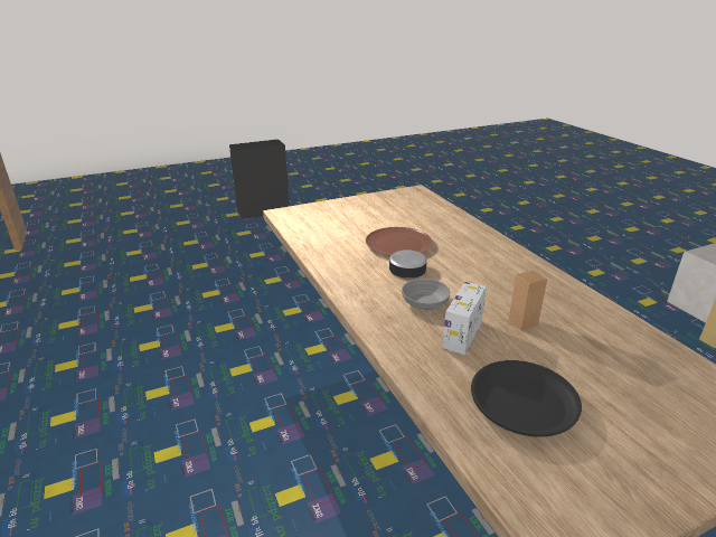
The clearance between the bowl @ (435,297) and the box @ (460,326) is 3.4 centimetres.
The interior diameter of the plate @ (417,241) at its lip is 16.6 centimetres.
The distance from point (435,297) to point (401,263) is 11.9 centimetres.
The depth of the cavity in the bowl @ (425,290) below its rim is 2.6 centimetres.
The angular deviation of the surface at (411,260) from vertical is 89°.
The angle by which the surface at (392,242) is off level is 0°.
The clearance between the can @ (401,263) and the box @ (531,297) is 23.0 centimetres.
